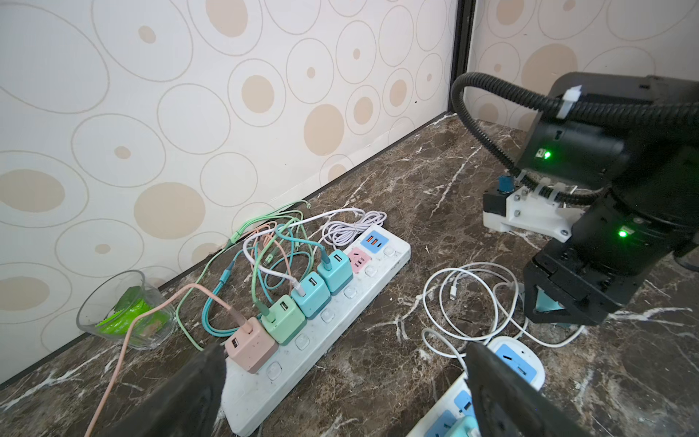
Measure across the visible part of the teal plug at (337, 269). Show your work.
Physical span ~ 4.0 cm
Edge pixels: (325, 281), (349, 259)
Span in pixels = sqrt((349 - 325)**2 + (281 - 259)**2) = 33 px
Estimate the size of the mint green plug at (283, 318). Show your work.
Physical span ~ 4.6 cm
Edge pixels: (271, 306), (297, 333)
Span in pixels = sqrt((297 - 271)**2 + (333 - 306)**2) = 37 px
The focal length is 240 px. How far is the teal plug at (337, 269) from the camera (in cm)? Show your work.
Distance from the camera = focal length * physical span / span in pixels = 240 * 4.0 / 33 = 29.1 cm
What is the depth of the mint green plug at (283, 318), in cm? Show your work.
Distance from the camera = focal length * physical span / span in pixels = 240 * 4.6 / 37 = 29.8 cm
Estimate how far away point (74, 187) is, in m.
0.350
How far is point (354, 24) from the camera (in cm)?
48.0
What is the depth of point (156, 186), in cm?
40.9
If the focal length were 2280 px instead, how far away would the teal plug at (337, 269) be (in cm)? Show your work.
Distance from the camera = focal length * physical span / span in pixels = 2280 * 4.0 / 33 = 276.4 cm
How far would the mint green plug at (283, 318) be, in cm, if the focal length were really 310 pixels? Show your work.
Distance from the camera = focal length * physical span / span in pixels = 310 * 4.6 / 37 = 38.5 cm
